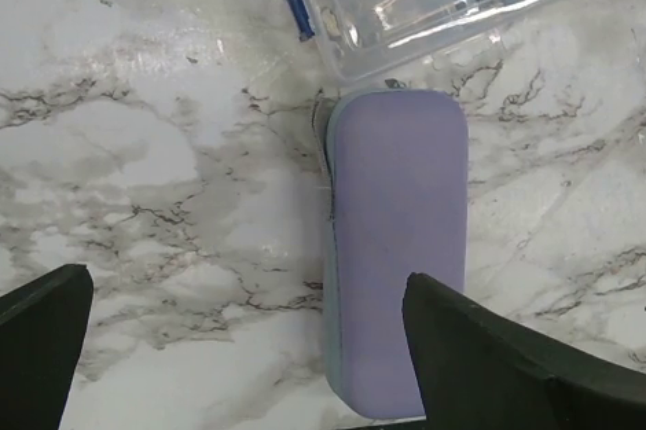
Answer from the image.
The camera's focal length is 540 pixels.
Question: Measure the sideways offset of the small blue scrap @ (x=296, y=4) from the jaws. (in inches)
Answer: right 0.9 in

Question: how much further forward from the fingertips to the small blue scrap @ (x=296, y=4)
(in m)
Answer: 0.190 m

